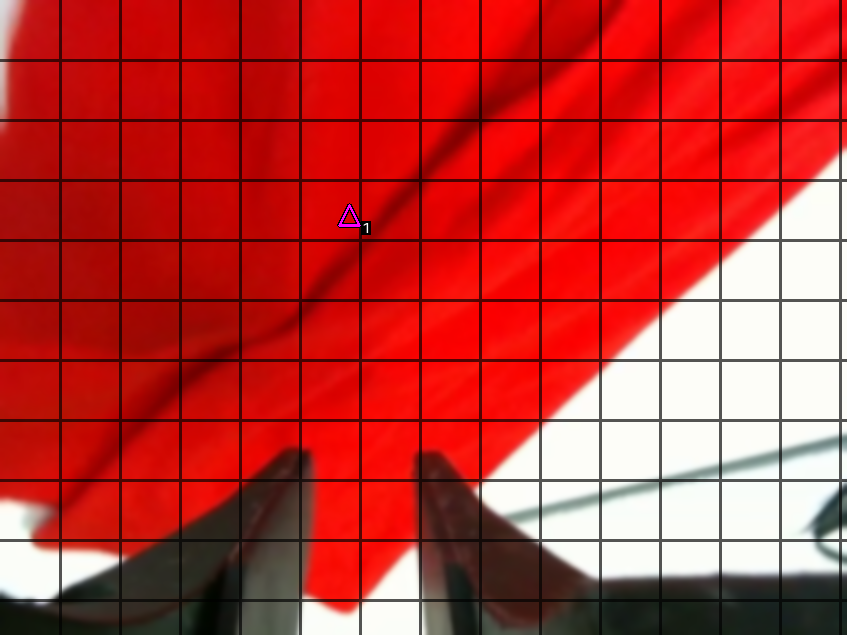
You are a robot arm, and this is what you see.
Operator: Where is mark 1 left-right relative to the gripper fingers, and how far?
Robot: 0.004 meters to the left.
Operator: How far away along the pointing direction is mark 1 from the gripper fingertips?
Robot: 0.067 meters.
